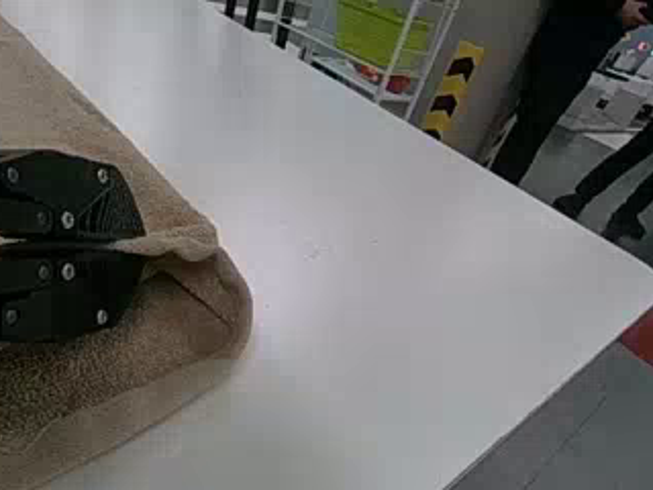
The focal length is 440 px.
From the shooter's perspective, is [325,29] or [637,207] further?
[637,207]

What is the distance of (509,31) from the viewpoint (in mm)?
2301

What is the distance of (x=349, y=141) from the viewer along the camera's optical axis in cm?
45.5

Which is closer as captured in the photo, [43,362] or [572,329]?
[43,362]

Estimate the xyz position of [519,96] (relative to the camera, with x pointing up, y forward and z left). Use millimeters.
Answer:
(894, 2746, -1156)

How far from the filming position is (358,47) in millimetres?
1828

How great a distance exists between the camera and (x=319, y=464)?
16.2 cm

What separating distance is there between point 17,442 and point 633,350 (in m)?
2.297

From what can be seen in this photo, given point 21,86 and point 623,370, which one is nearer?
point 21,86

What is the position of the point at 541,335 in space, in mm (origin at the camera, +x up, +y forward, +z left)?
(-55, 276, -129)

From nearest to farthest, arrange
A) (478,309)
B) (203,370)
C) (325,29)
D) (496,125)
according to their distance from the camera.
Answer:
(203,370) < (478,309) < (325,29) < (496,125)

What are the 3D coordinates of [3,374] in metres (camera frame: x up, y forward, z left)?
(-0.045, 0.143, 0.111)

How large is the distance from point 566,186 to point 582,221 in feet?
2.199

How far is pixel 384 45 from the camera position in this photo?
5.677ft

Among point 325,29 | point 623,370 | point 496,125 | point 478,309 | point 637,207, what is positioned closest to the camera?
point 478,309

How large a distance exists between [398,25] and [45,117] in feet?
5.290

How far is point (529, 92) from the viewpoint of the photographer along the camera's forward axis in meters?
2.465

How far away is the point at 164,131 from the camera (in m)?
0.345

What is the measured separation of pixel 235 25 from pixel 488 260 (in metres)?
0.671

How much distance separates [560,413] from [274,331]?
155.2cm

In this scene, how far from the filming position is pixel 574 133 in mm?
5639

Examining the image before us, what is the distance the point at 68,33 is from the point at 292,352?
0.485 metres

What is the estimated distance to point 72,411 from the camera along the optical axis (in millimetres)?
145
